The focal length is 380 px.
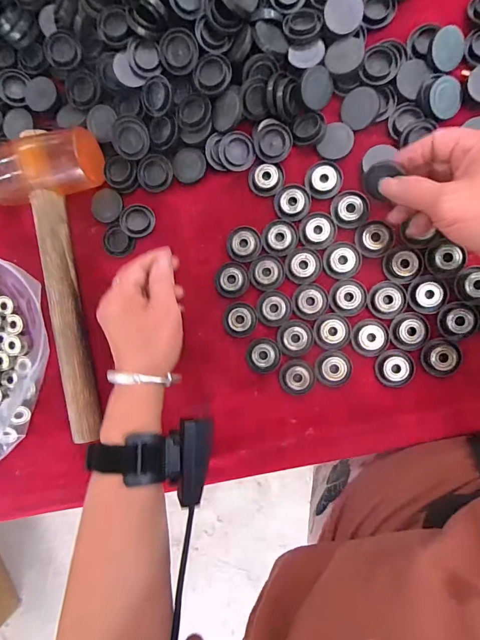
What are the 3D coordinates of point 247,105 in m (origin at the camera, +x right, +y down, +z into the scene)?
(0.006, -0.189, 0.334)

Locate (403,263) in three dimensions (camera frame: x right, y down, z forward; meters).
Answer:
(0.143, -0.050, 0.332)

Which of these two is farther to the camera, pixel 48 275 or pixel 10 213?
pixel 10 213

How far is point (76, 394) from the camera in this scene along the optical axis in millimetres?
366

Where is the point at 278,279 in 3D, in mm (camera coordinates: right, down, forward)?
(36, -38, 353)

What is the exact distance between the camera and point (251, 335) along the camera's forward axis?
367mm

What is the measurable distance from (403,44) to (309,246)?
7.35 inches

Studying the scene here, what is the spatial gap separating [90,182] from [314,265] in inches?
8.74

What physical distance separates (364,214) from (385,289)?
0.069m

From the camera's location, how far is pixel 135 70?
34.3 centimetres

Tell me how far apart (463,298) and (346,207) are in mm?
128

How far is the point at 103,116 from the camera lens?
358mm

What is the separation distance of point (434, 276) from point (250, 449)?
0.755 ft

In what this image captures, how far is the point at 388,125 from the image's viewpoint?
13.11 inches

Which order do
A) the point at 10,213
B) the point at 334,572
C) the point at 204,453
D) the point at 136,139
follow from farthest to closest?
the point at 10,213 → the point at 136,139 → the point at 204,453 → the point at 334,572

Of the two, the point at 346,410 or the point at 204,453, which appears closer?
the point at 204,453

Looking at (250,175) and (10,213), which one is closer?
(250,175)

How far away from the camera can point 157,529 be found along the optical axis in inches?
10.93

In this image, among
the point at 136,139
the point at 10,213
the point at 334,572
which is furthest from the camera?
the point at 10,213

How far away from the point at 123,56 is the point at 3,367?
1.067 ft

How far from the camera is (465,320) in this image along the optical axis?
326mm

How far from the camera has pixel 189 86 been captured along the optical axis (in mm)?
338

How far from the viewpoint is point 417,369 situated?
336mm
